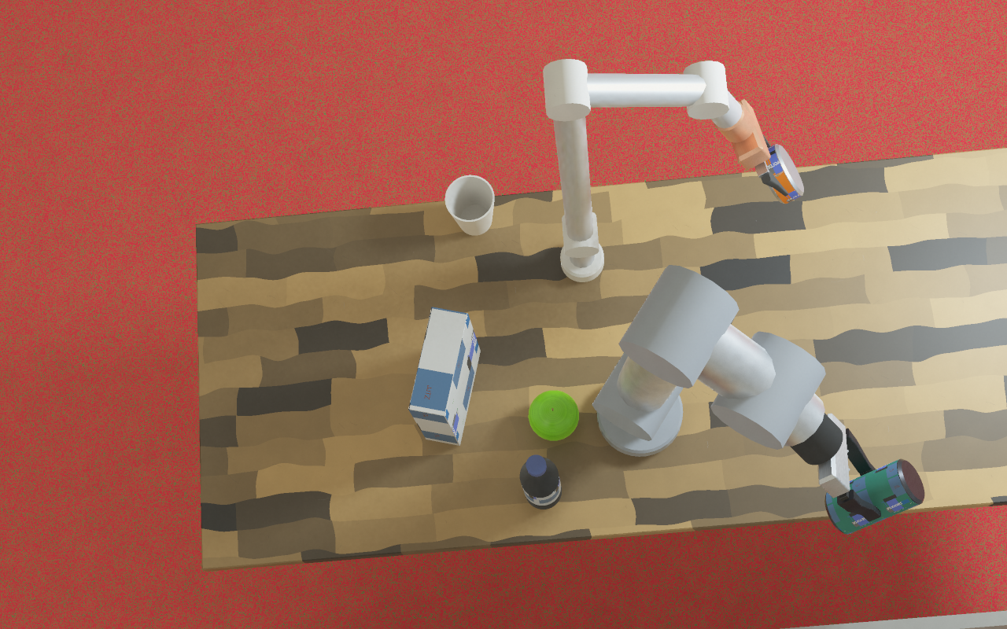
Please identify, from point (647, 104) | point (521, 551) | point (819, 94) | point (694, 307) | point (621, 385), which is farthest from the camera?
point (819, 94)

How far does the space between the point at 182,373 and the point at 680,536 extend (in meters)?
1.114

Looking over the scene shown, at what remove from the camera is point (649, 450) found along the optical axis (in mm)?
2498

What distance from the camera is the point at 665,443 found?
2.500 m

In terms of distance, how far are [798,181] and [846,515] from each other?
49.2cm

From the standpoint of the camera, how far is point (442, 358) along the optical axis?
2.365 meters

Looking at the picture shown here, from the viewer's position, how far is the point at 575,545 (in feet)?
10.470

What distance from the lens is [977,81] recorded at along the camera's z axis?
341.0 cm

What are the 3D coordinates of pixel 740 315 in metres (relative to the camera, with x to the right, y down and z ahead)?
(0.393, 0.002, 2.583)

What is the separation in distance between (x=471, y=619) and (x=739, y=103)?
56.17 inches

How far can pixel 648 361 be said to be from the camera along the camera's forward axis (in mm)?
1934

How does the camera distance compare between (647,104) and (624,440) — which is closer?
(647,104)

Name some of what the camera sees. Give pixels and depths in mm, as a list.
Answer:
- can (881, 492): 2104 mm
- box (445, 376): 2357 mm

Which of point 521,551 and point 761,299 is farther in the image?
point 521,551

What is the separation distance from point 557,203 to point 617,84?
694 millimetres

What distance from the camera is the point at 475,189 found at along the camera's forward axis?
8.582ft

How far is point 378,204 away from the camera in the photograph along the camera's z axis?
11.255 feet

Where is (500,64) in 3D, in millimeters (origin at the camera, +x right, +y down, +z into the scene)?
(-6, -563, 3503)
